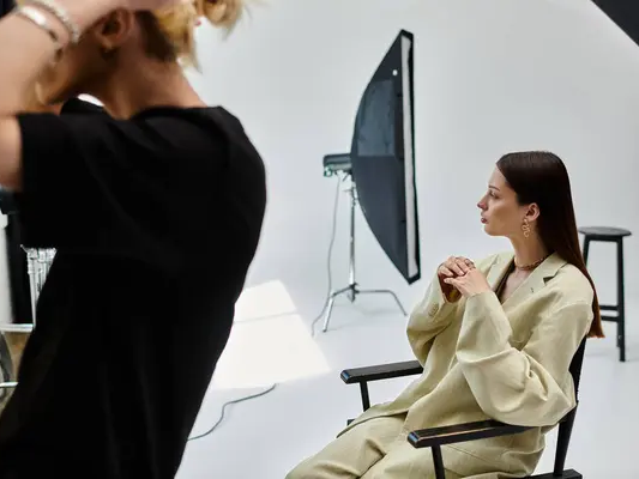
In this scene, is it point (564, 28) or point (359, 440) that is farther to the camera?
point (564, 28)

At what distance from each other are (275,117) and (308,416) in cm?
268

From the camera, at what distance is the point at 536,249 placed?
1.96 meters

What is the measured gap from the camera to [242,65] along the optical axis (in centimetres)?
526

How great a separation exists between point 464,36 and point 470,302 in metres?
3.97

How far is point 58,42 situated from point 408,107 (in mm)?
2425

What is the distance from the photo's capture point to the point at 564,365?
67.1 inches

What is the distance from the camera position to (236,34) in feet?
17.4

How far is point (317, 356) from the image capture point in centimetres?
403

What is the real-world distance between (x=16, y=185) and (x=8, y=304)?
3.16 metres

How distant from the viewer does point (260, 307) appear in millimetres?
4933

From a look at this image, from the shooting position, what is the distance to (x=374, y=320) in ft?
15.1

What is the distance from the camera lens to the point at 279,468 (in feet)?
9.24

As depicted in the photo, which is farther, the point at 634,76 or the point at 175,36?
the point at 634,76

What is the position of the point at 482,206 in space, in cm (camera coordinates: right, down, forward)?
(44, -9, 199)

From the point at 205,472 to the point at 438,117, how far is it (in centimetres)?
345

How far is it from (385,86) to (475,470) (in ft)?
5.97

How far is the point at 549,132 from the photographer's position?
5399mm

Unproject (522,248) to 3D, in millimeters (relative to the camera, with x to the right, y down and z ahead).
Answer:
(548, 24, 1981)

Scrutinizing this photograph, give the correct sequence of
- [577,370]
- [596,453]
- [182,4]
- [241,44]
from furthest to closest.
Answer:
1. [241,44]
2. [596,453]
3. [577,370]
4. [182,4]

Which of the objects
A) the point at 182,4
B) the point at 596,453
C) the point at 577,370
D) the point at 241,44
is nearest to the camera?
the point at 182,4

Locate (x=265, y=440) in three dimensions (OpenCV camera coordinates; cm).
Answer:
(-23, 84, 306)

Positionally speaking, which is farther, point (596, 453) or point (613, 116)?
point (613, 116)
